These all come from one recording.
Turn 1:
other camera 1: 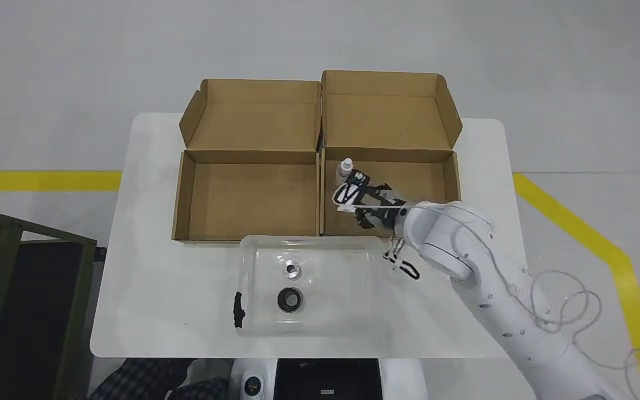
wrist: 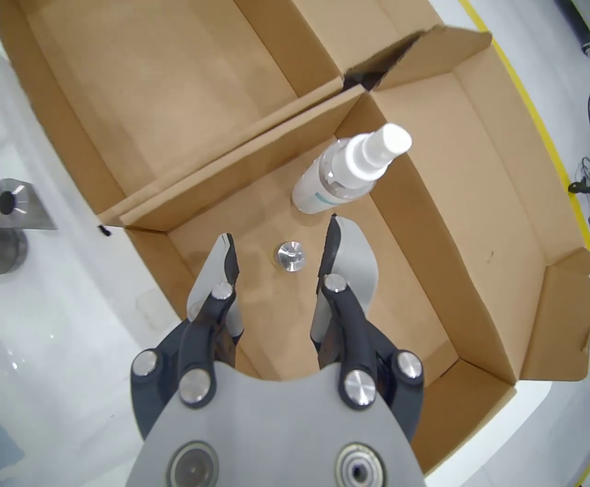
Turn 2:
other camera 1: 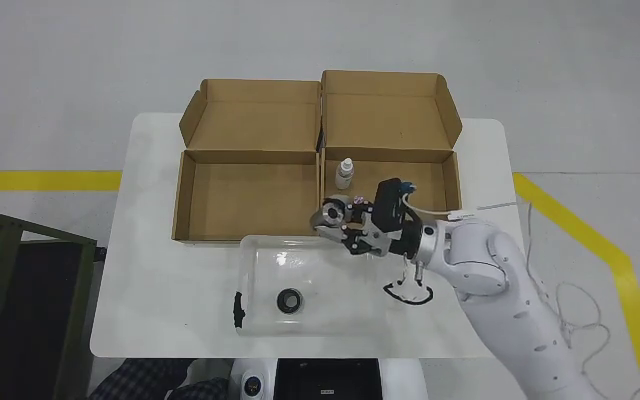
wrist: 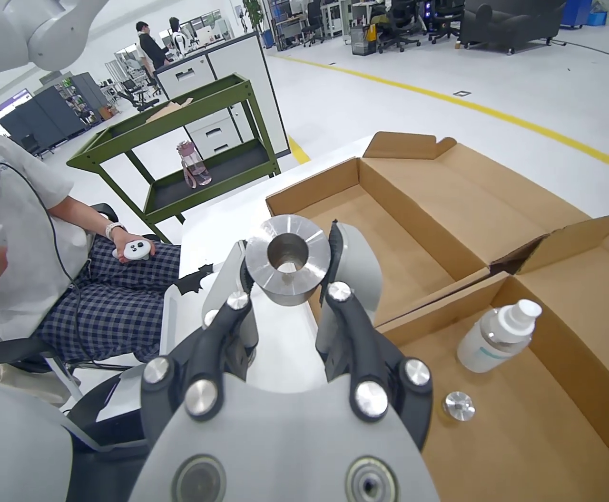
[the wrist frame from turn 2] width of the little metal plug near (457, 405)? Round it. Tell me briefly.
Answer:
The little metal plug near (457, 405): about 0.03 m.
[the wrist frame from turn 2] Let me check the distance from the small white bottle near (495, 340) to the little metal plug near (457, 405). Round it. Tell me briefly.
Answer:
0.07 m
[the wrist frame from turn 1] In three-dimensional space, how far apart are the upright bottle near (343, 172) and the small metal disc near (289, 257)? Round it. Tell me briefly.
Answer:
Just about 0.09 m.
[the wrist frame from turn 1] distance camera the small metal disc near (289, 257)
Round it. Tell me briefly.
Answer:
Roughly 0.18 m from the viewpoint.
